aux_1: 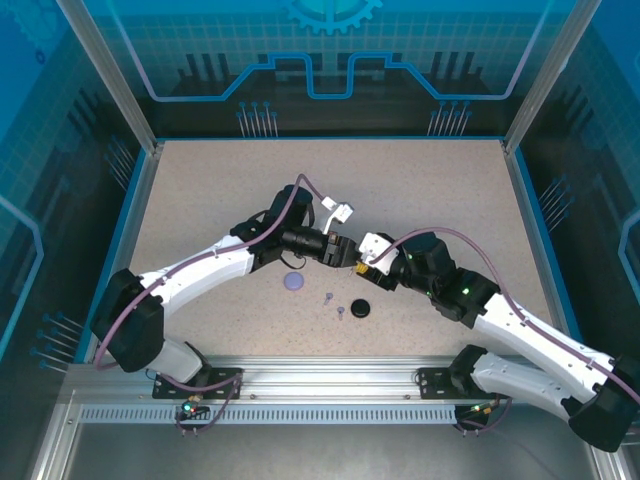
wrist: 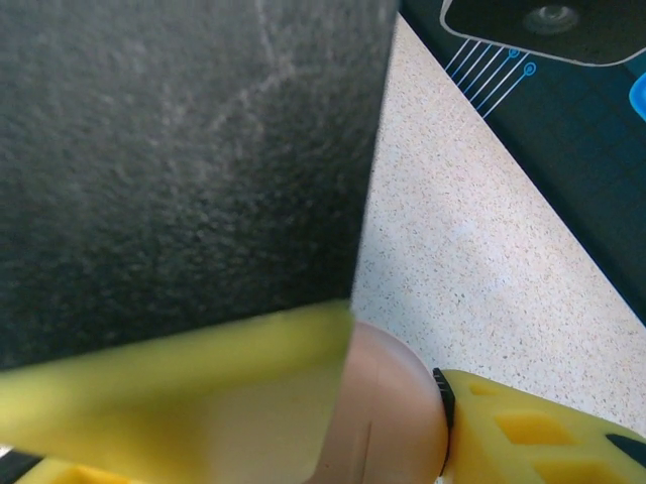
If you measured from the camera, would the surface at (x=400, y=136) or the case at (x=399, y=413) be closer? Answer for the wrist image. case at (x=399, y=413)
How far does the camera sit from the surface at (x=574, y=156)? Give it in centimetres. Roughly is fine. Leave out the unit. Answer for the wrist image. 55
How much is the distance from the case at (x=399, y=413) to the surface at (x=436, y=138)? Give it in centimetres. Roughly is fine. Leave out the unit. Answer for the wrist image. 52
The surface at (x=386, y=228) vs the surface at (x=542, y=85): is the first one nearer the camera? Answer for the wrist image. Yes
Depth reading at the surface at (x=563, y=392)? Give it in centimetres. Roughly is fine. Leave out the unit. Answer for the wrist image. 40
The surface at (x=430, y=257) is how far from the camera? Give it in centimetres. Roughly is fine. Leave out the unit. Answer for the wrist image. 42
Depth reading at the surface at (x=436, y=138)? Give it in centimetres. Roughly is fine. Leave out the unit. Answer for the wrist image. 54
